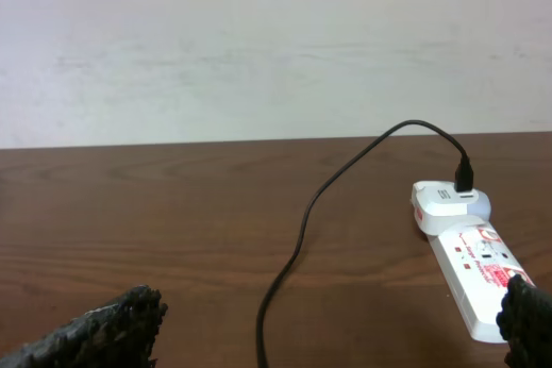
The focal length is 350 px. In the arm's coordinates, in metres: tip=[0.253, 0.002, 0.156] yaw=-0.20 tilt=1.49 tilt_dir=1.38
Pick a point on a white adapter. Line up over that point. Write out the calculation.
White adapter: at (478, 262)
Spot straight below the gripper: below the image
Error right in the image: about 0.130 m
Error up in the image: about 0.171 m
Image right, in the arm's axes = (cos(yaw), sin(yaw)) = (cos(-0.20), sin(-0.20)) = (0.980, -0.199)
Image up, in the arm's axes = (-sin(yaw), cos(yaw)) = (0.199, 0.980)
Move = error right * image right + error up * image up = 0.130 * (0.980, -0.199) + 0.171 * (0.199, 0.980) = (0.161, 0.142) m
Goal = tip + move = (0.253, 0.002) + (0.161, 0.142) = (0.414, 0.144) m
Length of the move = sqrt(0.161^2 + 0.142^2) = 0.215 m
Lined up already (within 0.02 m)? 0.215 >= 0.02, so no
